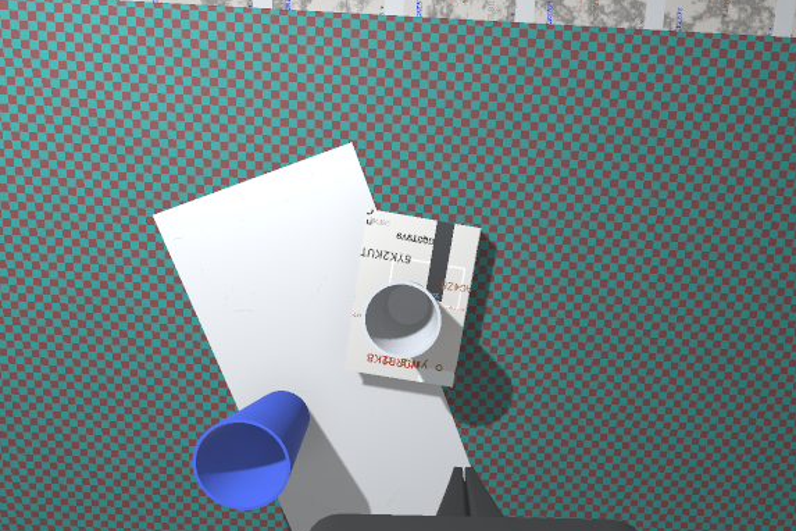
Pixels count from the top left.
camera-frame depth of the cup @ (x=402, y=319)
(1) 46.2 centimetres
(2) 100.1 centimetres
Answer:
1
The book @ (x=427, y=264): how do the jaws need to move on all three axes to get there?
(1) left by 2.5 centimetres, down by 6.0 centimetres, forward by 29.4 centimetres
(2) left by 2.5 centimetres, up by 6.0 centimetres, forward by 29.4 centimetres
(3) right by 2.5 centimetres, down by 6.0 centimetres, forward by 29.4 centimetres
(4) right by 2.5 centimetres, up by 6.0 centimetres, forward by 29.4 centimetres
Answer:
2
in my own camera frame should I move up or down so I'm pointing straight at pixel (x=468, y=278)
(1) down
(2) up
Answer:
2
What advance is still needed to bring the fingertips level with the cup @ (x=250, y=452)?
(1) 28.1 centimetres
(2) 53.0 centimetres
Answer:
1
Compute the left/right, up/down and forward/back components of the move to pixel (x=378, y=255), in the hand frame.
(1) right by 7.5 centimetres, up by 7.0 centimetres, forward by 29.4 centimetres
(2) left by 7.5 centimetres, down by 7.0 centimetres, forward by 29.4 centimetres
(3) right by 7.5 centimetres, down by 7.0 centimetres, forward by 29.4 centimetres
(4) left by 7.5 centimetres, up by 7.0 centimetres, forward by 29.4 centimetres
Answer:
4
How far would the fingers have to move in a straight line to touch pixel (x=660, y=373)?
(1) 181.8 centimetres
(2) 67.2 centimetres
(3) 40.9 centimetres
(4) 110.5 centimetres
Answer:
3
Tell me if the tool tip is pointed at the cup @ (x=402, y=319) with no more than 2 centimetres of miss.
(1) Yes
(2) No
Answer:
2
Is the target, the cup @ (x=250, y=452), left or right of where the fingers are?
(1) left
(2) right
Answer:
1
